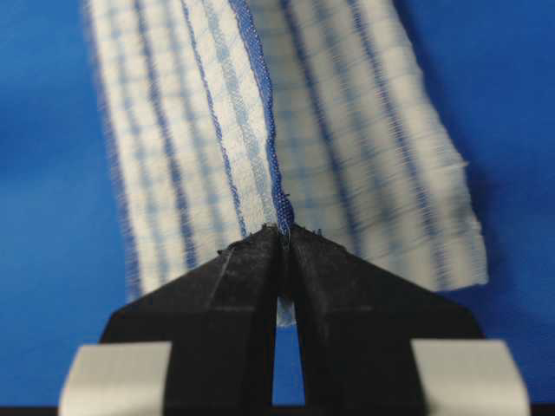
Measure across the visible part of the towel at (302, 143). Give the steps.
True size ~ 14.5 cm
Endpoints: (108, 150), (449, 139)
Size in the image = sqrt((449 - 108)**2 + (150 - 139)**2) = 341 px
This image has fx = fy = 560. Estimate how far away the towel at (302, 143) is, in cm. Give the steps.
Depth = focal length * true size / size in the image = 560 * 14.5 / 341 = 23.8 cm
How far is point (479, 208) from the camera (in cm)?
20.9
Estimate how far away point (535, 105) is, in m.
0.212
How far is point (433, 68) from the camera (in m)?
0.225
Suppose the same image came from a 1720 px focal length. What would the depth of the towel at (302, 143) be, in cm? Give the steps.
Depth = focal length * true size / size in the image = 1720 * 14.5 / 341 = 73.1 cm
